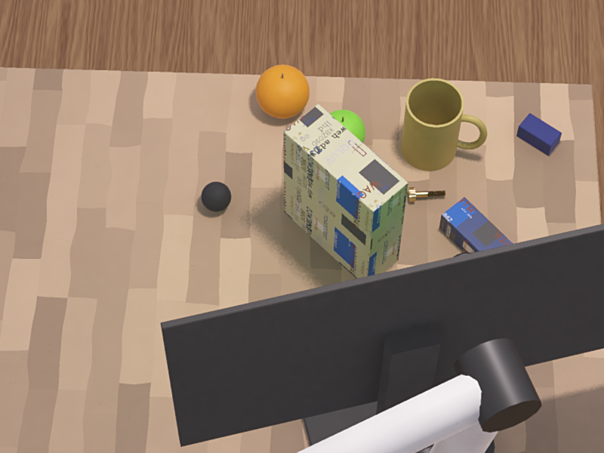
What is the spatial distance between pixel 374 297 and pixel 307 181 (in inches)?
14.67

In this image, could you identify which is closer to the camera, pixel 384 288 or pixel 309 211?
pixel 384 288

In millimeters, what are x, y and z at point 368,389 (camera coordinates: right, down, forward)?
(77, 190, 1938)

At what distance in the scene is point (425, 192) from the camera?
2.198m

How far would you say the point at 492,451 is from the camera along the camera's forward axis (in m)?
2.030

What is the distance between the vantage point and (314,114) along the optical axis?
6.660 feet

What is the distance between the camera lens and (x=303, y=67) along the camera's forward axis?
340.1cm

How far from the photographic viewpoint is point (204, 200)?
2.172 metres

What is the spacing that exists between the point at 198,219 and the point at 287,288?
0.155 metres

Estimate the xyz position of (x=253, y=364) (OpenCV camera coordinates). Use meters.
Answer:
(-0.053, 0.149, 1.792)

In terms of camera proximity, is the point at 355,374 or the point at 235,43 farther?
the point at 235,43

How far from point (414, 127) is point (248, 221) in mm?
252

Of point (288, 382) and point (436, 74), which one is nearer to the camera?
point (288, 382)

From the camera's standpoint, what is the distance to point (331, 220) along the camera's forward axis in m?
2.086

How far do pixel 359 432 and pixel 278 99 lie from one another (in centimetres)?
73.4

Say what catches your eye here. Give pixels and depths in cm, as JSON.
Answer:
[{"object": "bolt", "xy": [423, 193], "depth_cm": 219.7}, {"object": "block", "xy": [539, 134], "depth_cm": 222.5}]

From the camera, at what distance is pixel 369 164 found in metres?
1.997

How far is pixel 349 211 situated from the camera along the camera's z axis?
202.1cm
